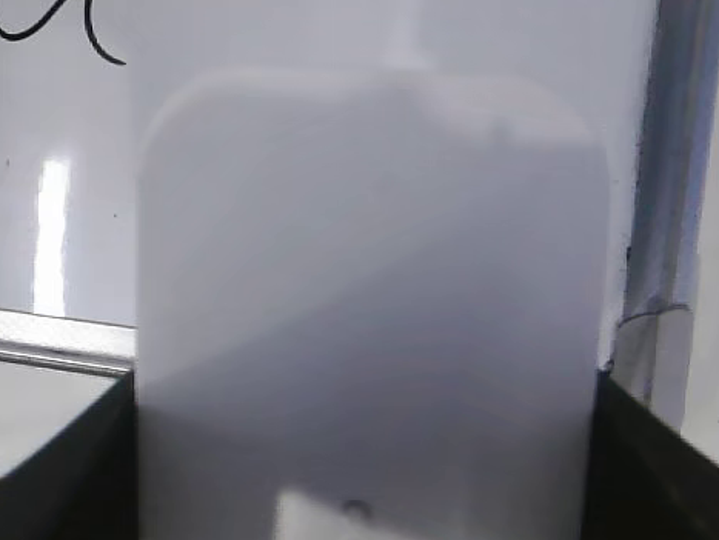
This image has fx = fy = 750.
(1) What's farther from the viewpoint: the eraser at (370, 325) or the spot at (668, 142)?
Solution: the spot at (668, 142)
